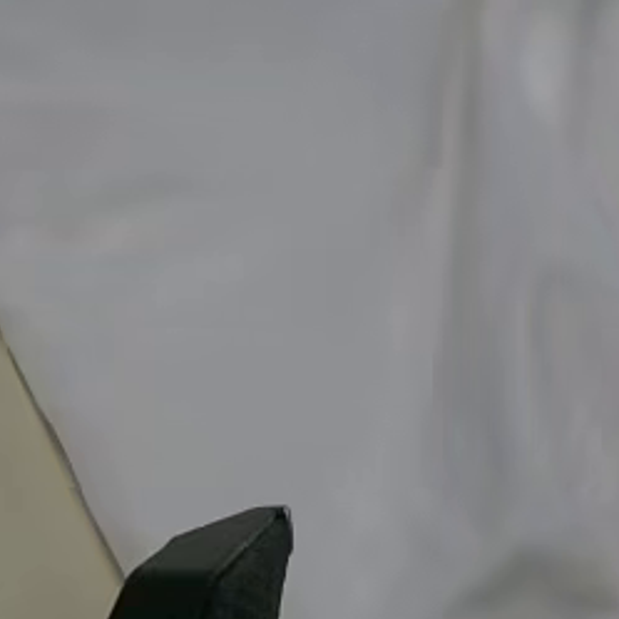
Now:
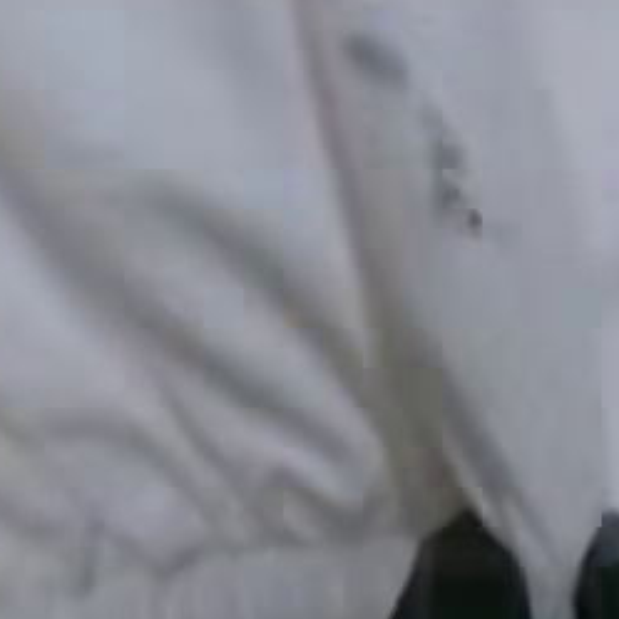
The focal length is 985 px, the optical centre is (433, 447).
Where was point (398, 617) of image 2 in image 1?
on the gripper
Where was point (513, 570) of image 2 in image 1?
on the gripper
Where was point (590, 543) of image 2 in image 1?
on the gripper
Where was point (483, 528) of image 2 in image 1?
on the gripper
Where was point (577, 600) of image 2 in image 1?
on the gripper
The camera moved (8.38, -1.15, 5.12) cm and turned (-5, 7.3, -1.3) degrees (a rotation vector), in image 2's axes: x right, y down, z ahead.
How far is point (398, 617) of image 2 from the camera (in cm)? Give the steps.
Match in image 1: it moves with the camera, so can't triangulate
Depth by eye ≈ 7.2 cm
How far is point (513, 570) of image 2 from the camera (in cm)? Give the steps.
Match in image 1: it moves with the camera, so can't triangulate
Depth by eye ≈ 7.4 cm
